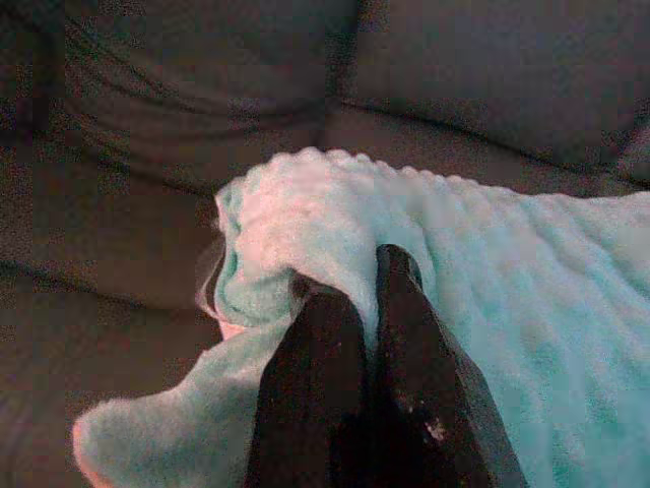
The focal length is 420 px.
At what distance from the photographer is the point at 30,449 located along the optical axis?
1.022ft

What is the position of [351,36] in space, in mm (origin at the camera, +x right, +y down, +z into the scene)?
(35, -299, 595)

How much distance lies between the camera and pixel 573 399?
0.303 ft

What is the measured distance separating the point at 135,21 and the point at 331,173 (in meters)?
0.55

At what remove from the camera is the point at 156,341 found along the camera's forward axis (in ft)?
1.36

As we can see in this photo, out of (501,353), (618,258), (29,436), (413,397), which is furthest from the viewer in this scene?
(29,436)

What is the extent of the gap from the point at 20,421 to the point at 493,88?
2.160ft

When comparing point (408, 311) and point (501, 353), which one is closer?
point (408, 311)

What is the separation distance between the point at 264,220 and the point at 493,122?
0.59 meters

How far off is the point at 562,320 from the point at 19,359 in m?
0.42

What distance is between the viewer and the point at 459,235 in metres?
0.13

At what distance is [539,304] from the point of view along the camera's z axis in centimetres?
11.1

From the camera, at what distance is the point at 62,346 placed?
376 millimetres

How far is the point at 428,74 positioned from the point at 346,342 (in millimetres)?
607

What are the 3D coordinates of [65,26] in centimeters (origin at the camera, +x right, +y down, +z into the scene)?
(-34.3, -28.3, 53.9)

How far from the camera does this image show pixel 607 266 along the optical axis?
132 mm

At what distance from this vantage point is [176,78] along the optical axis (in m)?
0.56

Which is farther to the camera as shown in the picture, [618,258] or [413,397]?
[618,258]

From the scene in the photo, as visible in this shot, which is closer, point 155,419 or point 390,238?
point 155,419

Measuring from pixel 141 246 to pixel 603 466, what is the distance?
49.8cm

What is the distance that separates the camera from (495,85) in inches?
23.25

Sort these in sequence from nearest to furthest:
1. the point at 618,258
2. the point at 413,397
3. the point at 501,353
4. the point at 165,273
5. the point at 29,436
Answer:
the point at 413,397, the point at 501,353, the point at 618,258, the point at 29,436, the point at 165,273

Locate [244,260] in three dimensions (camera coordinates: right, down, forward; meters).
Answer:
(-0.022, 0.005, 0.111)
